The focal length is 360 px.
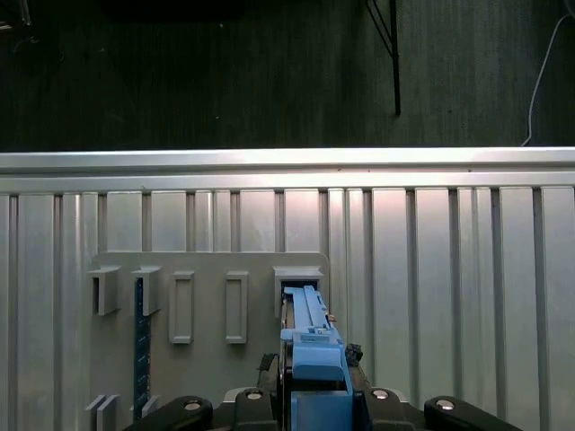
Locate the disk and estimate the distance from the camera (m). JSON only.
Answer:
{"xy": [310, 345], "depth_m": 0.134}

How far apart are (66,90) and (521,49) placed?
1.50 m

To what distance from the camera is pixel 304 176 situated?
322mm

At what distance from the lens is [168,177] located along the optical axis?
1.039ft

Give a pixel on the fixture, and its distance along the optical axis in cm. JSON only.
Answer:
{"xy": [207, 269], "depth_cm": 30.8}

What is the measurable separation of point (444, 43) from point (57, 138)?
128.9 cm

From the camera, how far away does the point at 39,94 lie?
1.11m

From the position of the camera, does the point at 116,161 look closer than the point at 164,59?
Yes

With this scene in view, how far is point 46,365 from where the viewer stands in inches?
12.17

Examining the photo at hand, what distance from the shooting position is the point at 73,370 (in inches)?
12.19

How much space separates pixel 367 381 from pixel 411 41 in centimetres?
127.8

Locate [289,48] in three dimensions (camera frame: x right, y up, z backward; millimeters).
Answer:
(11, 553, -1136)

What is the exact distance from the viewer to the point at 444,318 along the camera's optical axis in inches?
12.66

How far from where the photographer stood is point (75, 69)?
1113 mm

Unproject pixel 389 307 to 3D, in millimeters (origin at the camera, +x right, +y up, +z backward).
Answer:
(93, -79, -321)

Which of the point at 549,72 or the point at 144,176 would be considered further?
the point at 549,72

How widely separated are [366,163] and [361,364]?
0.593 ft

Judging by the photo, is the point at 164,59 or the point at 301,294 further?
the point at 164,59

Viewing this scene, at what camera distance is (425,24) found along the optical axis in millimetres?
1167
